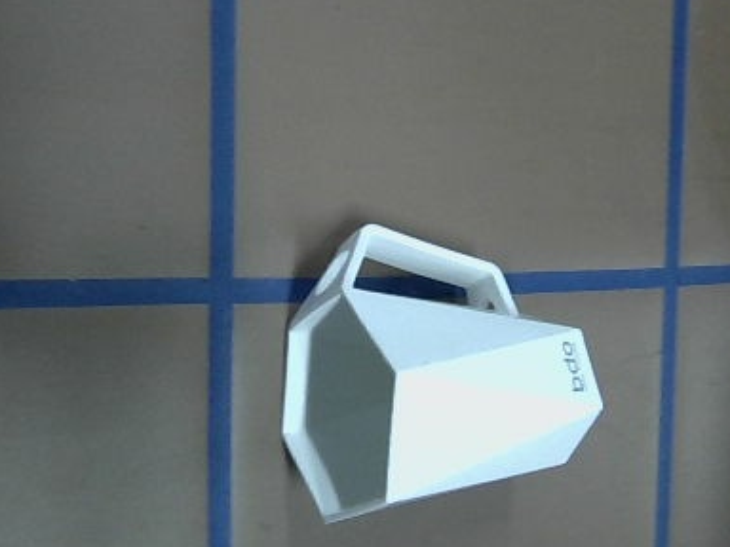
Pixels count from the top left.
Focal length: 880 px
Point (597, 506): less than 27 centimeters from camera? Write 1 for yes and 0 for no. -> 0
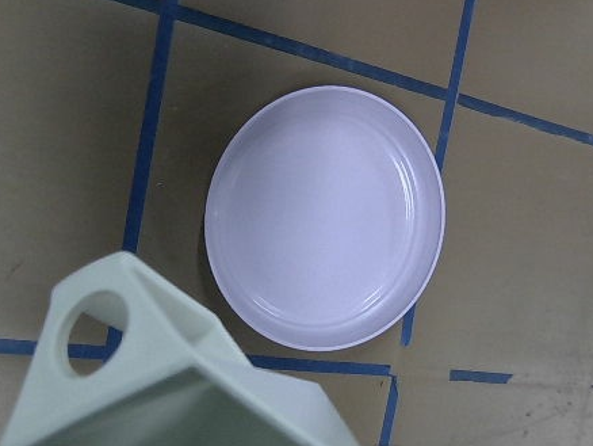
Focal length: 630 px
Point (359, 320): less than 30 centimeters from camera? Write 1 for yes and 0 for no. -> 0
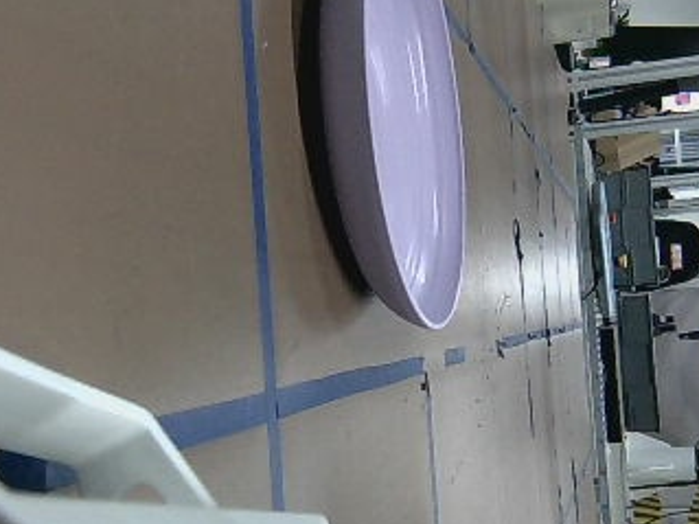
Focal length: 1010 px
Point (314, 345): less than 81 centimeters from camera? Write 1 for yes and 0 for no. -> 1
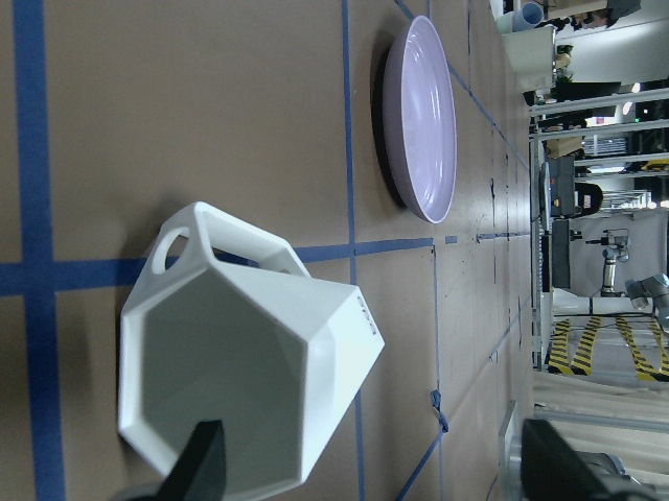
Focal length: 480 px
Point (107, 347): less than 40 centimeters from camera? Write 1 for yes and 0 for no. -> 1
